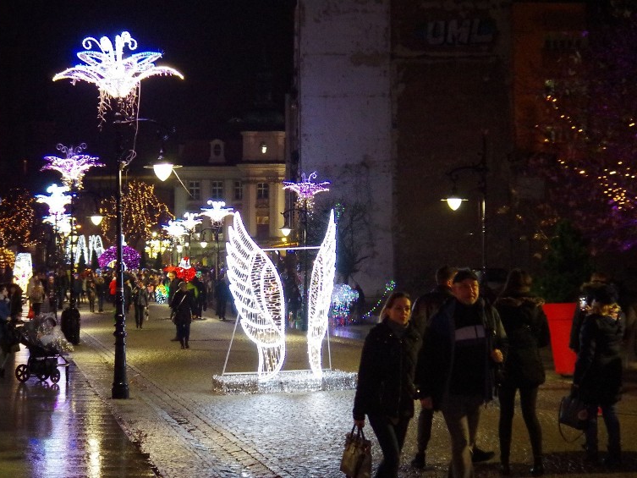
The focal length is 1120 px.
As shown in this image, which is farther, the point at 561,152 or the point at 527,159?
the point at 527,159

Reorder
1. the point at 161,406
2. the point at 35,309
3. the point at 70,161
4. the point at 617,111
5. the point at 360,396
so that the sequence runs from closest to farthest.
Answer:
the point at 360,396
the point at 161,406
the point at 617,111
the point at 35,309
the point at 70,161

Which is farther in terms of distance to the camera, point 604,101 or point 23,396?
point 604,101

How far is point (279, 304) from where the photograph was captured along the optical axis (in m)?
18.3

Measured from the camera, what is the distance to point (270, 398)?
1695 cm

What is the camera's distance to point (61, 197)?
57151 millimetres

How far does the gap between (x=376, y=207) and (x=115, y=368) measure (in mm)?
37891

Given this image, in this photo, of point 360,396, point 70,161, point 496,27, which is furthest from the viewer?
point 496,27

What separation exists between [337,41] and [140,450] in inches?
1799

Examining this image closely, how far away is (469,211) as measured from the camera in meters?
54.0

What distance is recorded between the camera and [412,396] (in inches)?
329

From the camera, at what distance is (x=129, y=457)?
1133 centimetres

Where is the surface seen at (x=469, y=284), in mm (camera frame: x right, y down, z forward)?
(1147, 348, 8575)

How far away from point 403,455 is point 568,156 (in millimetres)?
22501

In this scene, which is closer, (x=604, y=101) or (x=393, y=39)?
(x=604, y=101)

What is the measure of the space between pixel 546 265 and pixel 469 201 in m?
29.0

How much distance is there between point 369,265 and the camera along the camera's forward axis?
2139 inches

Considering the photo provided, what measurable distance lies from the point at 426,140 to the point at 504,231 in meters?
5.81

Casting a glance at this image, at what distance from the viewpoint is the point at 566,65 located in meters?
43.8

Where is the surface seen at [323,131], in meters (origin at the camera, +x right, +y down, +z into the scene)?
(0.25, -5.39, 56.35)

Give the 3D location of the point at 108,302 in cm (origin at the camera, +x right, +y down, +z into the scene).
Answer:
(-1224, 370, 6544)

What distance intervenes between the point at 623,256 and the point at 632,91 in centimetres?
2679

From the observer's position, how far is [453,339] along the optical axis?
28.0ft
